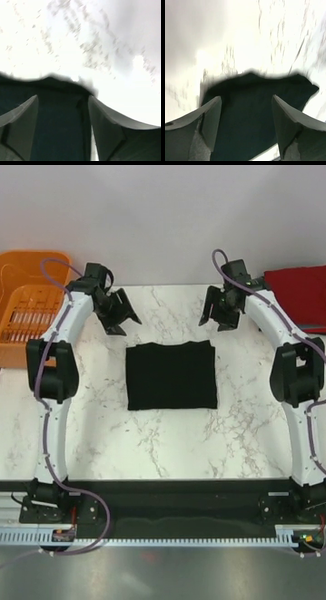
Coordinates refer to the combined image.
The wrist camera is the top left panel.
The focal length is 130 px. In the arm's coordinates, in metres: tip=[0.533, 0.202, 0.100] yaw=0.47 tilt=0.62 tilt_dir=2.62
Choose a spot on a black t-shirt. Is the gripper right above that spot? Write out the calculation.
Black t-shirt: pixel (8, 95)
Where the gripper would land: (80, 78)
Offset right in the image ≈ -0.149 m
Offset up in the image ≈ -0.052 m
Image right, in the arm's axes = (cos(yaw), sin(yaw)) = (cos(0.47), sin(0.47)) = (0.892, 0.453)
Image up, in the arm's axes = (-sin(yaw), cos(yaw)) = (-0.453, 0.892)
Move = offset right · image right + offset up · image up = -0.149 · (0.892, 0.453) + (-0.052) · (-0.453, 0.892) = (-0.109, -0.114) m
Goal = tip + move = (0.533, 0.202) + (-0.109, -0.114) = (0.424, 0.088) m
Length of the move = √((-0.109)² + (-0.114)²) = 0.158 m
Lined up (within 0.02 m)? 0.158 ≥ 0.02, so no
